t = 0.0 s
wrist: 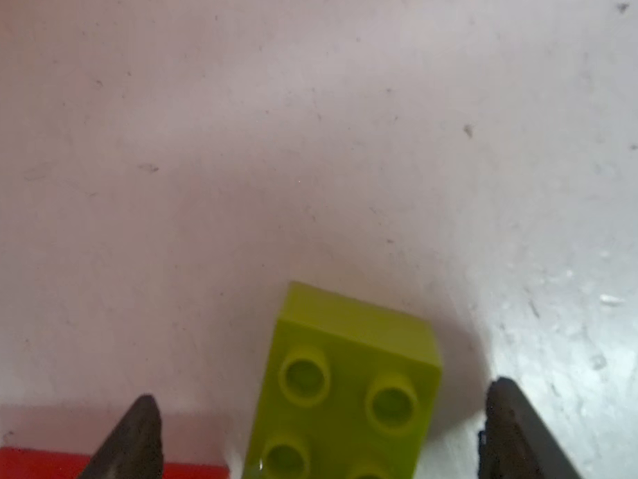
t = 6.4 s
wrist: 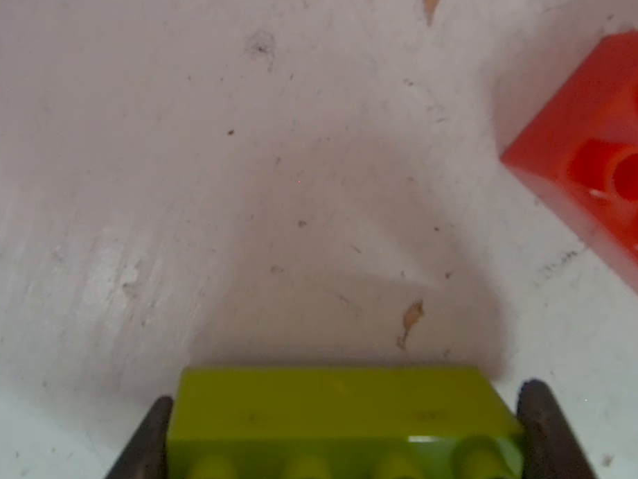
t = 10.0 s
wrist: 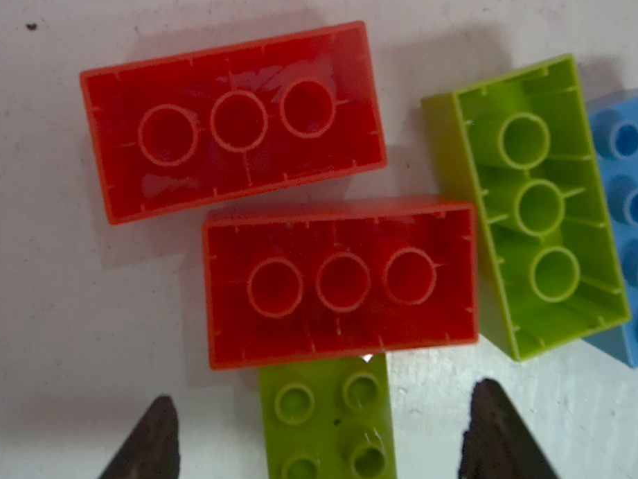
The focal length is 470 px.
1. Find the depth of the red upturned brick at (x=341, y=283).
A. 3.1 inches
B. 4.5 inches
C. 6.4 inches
B. 4.5 inches
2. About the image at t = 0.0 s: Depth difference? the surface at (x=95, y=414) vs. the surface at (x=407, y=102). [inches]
1.0 inches
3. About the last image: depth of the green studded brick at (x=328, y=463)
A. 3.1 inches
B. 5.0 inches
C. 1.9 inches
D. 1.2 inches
B. 5.0 inches
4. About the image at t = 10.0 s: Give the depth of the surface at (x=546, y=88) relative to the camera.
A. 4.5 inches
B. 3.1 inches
A. 4.5 inches
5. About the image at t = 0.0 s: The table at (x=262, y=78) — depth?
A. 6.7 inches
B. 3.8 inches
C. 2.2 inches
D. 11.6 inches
B. 3.8 inches
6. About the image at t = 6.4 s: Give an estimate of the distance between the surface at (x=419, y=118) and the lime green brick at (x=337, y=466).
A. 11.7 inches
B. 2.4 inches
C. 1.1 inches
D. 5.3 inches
B. 2.4 inches
